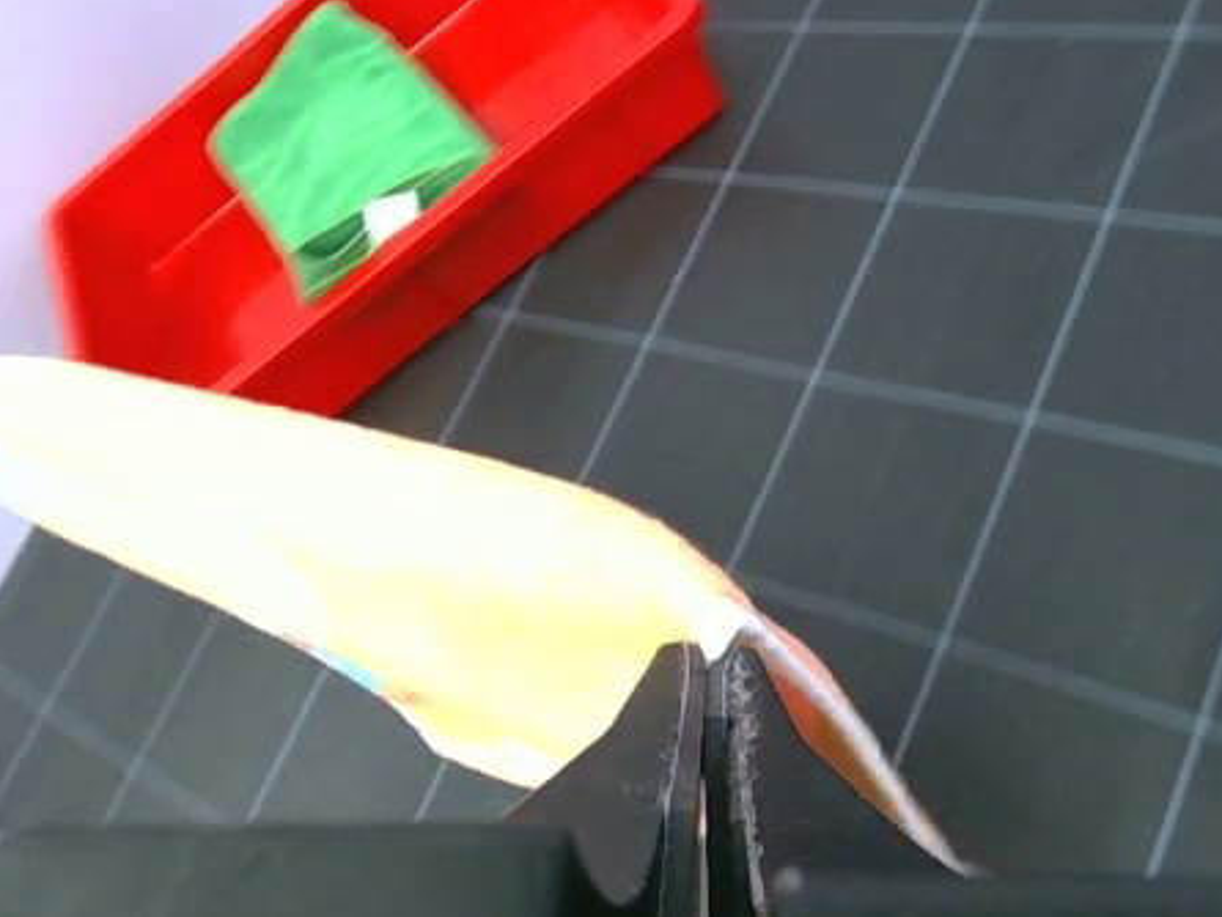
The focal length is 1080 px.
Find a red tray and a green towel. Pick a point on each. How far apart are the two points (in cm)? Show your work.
Red tray: at (553, 17), depth ≈ 72.5 cm
Green towel: at (347, 141), depth ≈ 69.7 cm
Offset across the image ≈ 16.0 cm
Depth offset = 72.5 - 69.7 = 2.8 cm
Distance = √(offset across the image² + depth offset²) = √(16.0² + 2.8²) = 16.2 cm
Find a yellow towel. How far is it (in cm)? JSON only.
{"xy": [506, 599], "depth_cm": 18.0}
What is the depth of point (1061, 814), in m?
0.406
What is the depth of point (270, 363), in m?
0.595
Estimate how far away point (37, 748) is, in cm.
66.3
